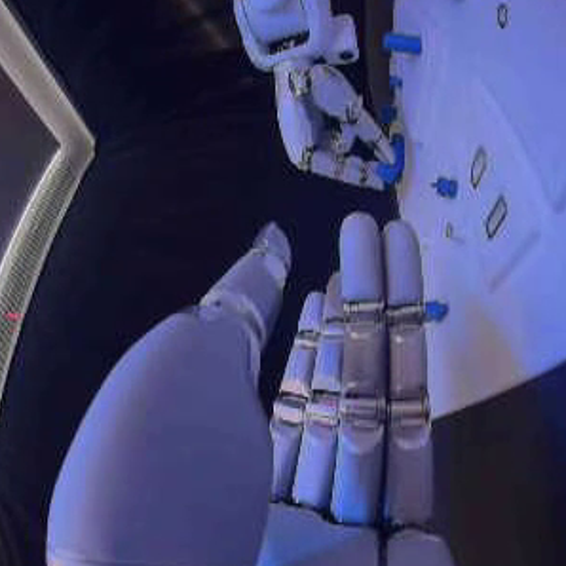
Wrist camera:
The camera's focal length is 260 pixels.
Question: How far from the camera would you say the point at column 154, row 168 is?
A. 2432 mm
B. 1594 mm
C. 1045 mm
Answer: C.

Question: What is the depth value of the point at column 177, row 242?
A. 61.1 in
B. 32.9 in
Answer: B.

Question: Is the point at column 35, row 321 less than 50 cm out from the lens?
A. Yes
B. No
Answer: B.

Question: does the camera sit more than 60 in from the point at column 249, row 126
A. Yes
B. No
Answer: B.

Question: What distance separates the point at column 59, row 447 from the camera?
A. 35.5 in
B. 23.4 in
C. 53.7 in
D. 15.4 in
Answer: B.

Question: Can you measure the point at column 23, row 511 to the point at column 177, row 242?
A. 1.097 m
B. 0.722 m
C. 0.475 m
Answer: A.

